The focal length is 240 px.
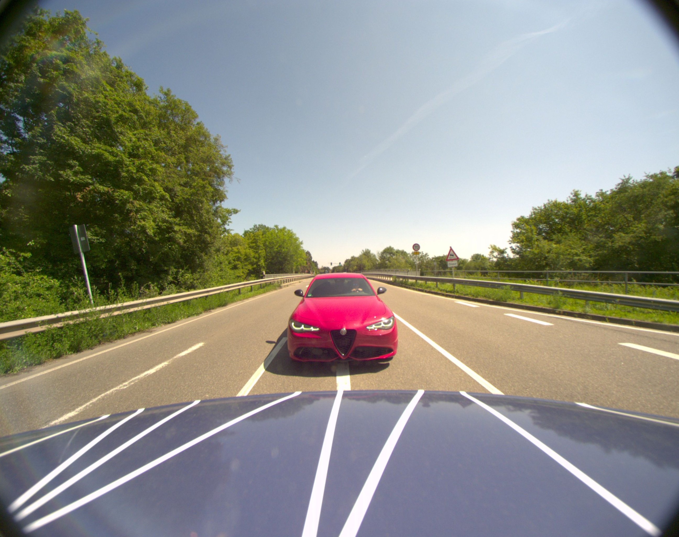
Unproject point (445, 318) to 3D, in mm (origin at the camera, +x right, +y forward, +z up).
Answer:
(3302, 7549, -1513)

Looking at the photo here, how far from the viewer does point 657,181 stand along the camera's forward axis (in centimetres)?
1813

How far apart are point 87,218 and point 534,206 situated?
4086cm

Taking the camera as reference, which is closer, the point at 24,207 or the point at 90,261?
the point at 24,207

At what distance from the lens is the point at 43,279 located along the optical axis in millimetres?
7562

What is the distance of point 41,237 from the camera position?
7.47 m

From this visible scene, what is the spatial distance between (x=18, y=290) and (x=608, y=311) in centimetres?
1549

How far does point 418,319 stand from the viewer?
7.58 metres

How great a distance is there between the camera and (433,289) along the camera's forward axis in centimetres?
1486

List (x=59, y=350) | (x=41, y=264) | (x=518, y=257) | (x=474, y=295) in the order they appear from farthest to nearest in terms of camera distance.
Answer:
(x=518, y=257)
(x=474, y=295)
(x=41, y=264)
(x=59, y=350)

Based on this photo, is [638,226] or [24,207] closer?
[24,207]

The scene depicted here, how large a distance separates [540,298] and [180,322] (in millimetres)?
13385

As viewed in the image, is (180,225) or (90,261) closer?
(90,261)

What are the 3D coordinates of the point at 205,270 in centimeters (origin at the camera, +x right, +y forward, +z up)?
(-821, 1444, 3)

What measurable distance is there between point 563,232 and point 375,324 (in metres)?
34.5

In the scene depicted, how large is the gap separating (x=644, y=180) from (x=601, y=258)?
796 cm

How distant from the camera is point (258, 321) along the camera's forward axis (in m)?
8.00

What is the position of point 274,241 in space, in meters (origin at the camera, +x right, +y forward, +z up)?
(-17.10, 61.19, 7.66)

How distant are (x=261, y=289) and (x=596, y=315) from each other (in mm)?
17204

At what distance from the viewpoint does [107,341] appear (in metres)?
5.52

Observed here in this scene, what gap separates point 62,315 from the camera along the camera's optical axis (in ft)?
16.1

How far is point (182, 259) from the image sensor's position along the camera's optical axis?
1397 centimetres

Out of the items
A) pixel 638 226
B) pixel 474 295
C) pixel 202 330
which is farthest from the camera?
pixel 638 226
